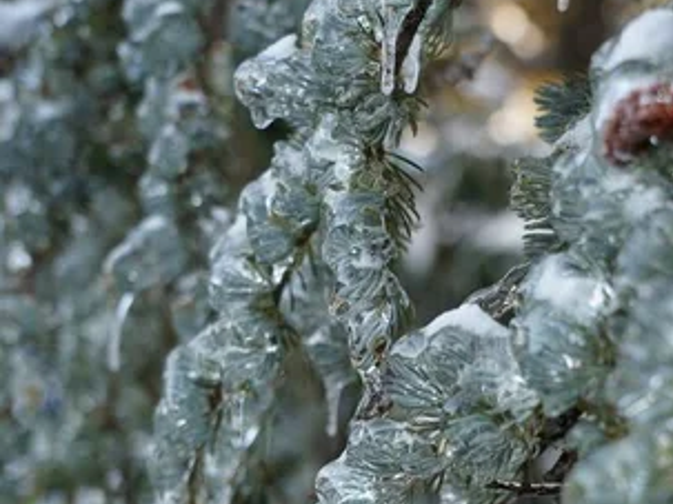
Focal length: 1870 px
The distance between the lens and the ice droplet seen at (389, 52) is 0.84 m.
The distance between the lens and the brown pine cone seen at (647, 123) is 0.74 m.
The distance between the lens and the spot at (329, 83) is 0.87 m.
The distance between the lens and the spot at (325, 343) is 1.08 m.
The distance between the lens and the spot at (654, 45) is 0.75 m.
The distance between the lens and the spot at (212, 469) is 1.03 m.
